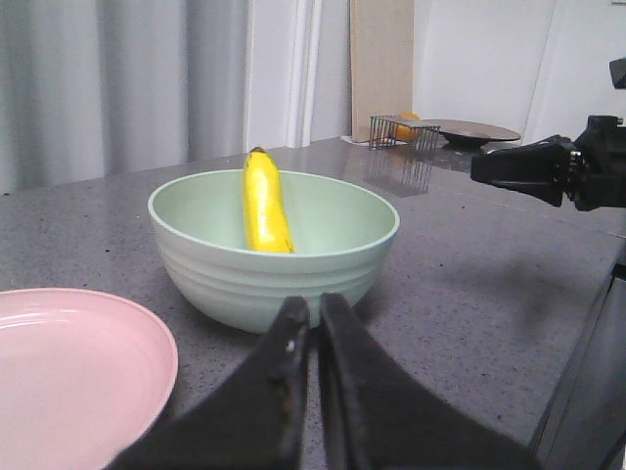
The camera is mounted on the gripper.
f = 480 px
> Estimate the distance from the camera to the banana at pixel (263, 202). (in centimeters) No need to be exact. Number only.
44
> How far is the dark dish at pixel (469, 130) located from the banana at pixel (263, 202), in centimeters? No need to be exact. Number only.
91
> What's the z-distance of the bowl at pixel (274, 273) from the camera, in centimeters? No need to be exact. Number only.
30
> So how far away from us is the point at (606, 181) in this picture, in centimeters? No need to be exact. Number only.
35
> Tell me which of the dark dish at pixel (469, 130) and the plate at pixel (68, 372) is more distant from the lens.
dark dish
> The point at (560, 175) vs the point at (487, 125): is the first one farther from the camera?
no
